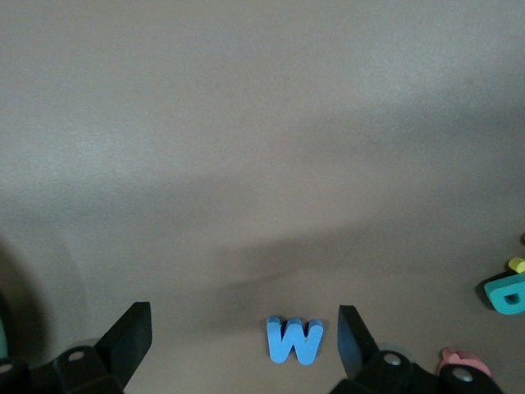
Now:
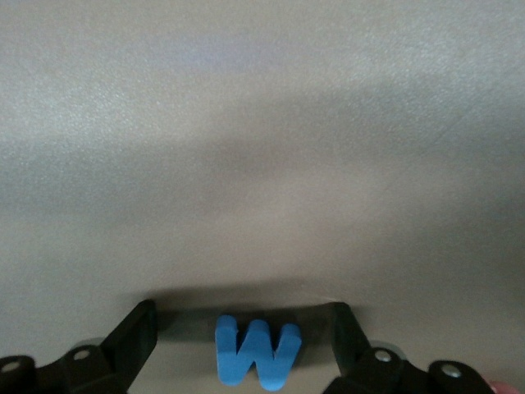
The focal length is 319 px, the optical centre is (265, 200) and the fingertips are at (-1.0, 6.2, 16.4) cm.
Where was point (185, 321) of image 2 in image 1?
[242, 319]
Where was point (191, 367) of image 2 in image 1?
[250, 350]
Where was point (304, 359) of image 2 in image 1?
[326, 341]
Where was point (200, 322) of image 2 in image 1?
[255, 320]
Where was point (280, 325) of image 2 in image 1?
[309, 319]
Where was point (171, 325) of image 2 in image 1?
[229, 321]
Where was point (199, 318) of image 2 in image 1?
[253, 317]
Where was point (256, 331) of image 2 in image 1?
[293, 325]
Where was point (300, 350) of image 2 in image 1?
[323, 336]
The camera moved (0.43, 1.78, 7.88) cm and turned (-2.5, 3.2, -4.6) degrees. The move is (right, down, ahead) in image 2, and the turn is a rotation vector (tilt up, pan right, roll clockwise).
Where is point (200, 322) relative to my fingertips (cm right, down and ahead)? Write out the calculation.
Match in image 1: (255, 320)
Lens distortion: small
With the camera's turn undone = (255, 320) rotated by (2.5, -3.2, 4.6) degrees = (228, 303)
Shift in x = 228 - 200 = 28 px
Pixels from centre = 228 - 265 = -37 px
Depth = (focal length × move right - pixels from centre × move ahead) / shift = (319 × 0.43 - (-37) × 7.88) / 28 = (137.17 - (-291.56)) / 28 = 428.73 / 28 = 15.3 cm
Right of the camera = (x - centre x) × depth / focal length = (200 - 265) × 15.3 / 319 = -3.1 cm
Down from the camera = (y - centre y) × depth / focal length = (322 - 200) × 15.3 / 319 = 5.9 cm
Offset = (right, down, depth) - fingertips = (-3.1, 5.9, 15.3) - (-1.0, 6.2, 16.4) = (-2.1, -0.3, -1.1) cm
Is that point where the fingertips would close? maybe
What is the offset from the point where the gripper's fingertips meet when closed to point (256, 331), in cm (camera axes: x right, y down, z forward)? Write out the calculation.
Match in image 1: (293, 325)
Lens distortion: small
With the camera's turn undone = (293, 325) rotated by (2.5, -3.2, 4.6) degrees = (265, 310)
Shift in y = 310 - 331 = -21 px
Pixels from centre = 310 - 200 = 110 px
Depth = (focal length × move down - pixels from centre × move ahead) / shift = (319 × 1.78 - 110 × 7.88) / (-21) = (567.82 - 866.8) / (-21) = -298.98 / (-21) = 14.2 cm
Right of the camera = (x - centre x) × depth / focal length = (256 - 265) × 14.2 / 319 = -0.4 cm
Down from the camera = (y - centre y) × depth / focal length = (331 - 200) × 14.2 / 319 = 5.8 cm
Offset = (right, down, depth) - fingertips = (-0.4, 5.8, 14.2) - (-1.0, 6.2, 16.4) = (0.6, -0.4, -2.2) cm
Is that point where the fingertips would close? yes
